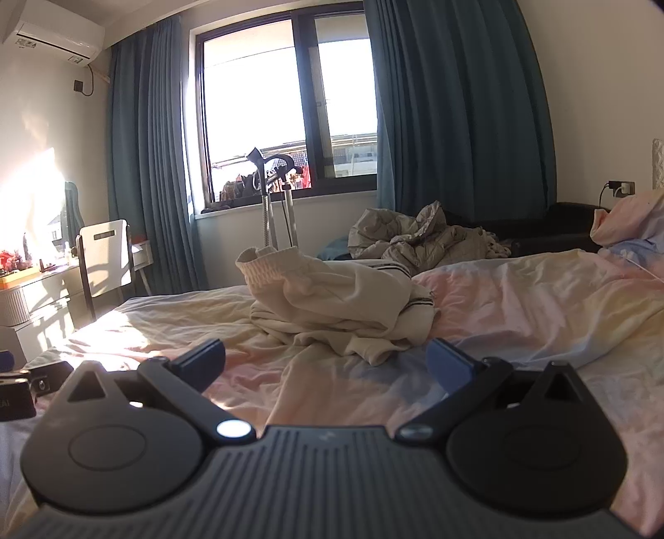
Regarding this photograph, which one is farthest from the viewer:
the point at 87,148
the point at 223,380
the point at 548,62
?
the point at 87,148

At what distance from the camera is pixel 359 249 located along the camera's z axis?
1493 mm

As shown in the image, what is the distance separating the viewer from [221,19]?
1.601 m

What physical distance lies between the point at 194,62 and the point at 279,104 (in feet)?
2.583

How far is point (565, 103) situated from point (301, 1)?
186.4cm

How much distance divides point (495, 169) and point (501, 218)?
0.310 metres

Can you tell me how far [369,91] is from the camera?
1.782m

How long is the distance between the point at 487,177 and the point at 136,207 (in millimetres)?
2315

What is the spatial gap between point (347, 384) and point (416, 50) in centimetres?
191.7

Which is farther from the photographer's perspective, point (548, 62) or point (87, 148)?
point (87, 148)

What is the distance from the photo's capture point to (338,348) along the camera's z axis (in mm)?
516

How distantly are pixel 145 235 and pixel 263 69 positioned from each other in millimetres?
1425

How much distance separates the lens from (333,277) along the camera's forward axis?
0.553 m

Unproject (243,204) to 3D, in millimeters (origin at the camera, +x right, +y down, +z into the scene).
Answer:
(-540, -417, 1972)

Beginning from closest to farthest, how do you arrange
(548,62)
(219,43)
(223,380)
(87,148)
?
(223,380) < (548,62) < (87,148) < (219,43)

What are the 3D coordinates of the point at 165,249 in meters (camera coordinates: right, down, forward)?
(-1.089, -0.122, 1.907)

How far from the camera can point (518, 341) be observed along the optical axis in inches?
17.24

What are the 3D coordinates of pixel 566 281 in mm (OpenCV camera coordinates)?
(593, 36, 592)

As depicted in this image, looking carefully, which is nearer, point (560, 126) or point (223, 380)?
point (223, 380)

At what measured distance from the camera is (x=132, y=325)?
605 mm

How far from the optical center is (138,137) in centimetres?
173.6

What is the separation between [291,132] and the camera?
1.925 meters
